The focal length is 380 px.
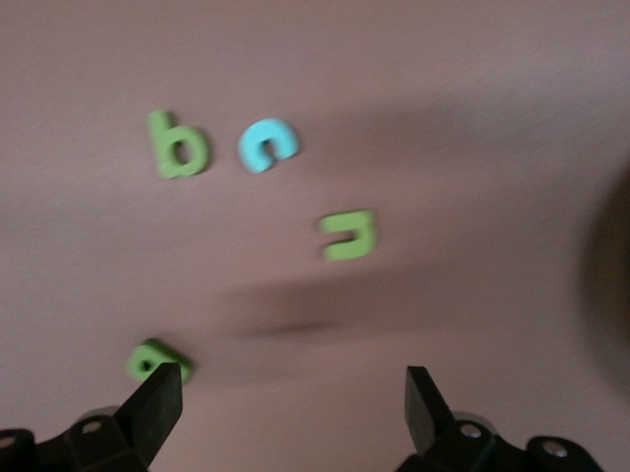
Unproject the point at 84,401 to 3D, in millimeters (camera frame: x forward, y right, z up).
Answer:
(225, -139, -96)

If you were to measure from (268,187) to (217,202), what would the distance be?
28mm

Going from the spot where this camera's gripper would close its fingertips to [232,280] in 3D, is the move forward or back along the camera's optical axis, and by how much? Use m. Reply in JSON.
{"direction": "forward", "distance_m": 0.042}

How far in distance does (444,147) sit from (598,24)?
87 millimetres

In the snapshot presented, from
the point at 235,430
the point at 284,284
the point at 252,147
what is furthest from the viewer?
the point at 235,430

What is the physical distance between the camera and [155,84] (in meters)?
0.184

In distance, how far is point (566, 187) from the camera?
191 mm

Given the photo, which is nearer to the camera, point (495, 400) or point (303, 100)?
point (303, 100)

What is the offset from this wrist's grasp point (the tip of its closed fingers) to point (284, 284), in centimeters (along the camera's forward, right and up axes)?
(4.2, -0.7, 3.8)

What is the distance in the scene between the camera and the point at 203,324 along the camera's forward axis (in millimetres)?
212

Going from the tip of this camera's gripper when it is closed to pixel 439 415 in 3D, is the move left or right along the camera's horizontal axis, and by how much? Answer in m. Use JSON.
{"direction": "right", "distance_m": 0.047}

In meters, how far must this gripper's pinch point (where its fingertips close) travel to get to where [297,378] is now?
0.057

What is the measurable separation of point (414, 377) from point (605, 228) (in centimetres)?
13.9

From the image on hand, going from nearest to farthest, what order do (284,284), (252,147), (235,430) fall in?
(252,147), (284,284), (235,430)

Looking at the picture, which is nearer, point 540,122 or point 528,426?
point 540,122

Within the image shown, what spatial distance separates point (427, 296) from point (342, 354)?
5.8cm

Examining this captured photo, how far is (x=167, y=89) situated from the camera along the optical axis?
0.185 m

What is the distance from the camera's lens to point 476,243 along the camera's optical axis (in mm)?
199

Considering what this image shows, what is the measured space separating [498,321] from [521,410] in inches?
2.34

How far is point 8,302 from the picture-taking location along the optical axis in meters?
0.212

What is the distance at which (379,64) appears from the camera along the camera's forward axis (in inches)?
7.10

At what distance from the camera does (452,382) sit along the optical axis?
0.217 meters

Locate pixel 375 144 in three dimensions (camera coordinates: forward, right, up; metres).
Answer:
(0.189, 0.028, 0.048)

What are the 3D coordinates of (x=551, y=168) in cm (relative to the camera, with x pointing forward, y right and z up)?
(18.9, 11.7, 3.6)

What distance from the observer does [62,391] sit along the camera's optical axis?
22.4cm

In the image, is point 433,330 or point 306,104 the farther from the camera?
point 433,330
